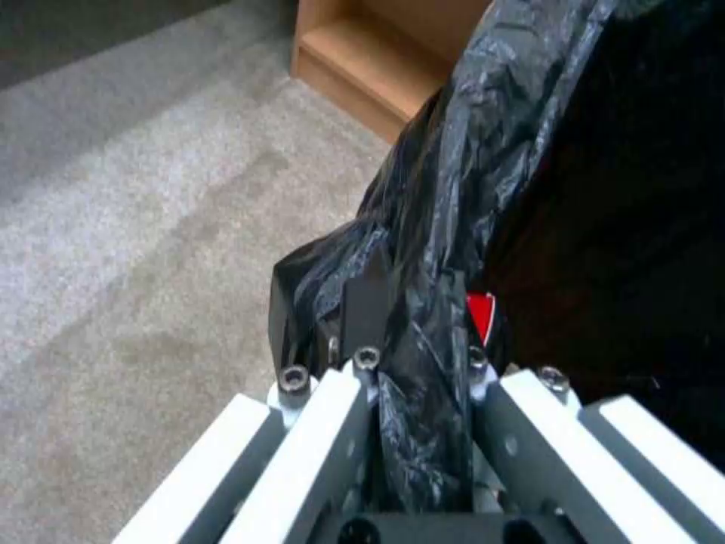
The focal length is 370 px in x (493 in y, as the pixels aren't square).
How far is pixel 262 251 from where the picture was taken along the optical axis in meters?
0.525

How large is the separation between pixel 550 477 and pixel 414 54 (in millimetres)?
924

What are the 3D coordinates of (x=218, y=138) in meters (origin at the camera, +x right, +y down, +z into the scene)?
(-0.239, -0.165, 0.617)

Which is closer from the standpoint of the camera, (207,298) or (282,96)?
(207,298)

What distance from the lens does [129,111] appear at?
0.583 meters

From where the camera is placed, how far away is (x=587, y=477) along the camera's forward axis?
0.064m

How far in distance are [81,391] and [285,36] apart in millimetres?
719

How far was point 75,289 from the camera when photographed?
414 mm

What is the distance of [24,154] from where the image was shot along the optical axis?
482 millimetres

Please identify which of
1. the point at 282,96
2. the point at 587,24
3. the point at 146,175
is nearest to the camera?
the point at 587,24

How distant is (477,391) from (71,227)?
1.728ft

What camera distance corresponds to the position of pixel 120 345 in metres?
0.398

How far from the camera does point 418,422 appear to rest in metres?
0.094

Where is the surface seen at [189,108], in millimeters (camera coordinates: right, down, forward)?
(-295, -208, 632)

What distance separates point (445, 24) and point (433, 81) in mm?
147

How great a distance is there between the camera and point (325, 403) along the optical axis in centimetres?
8.6

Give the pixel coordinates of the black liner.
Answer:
(453,190)

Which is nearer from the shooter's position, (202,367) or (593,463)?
(593,463)
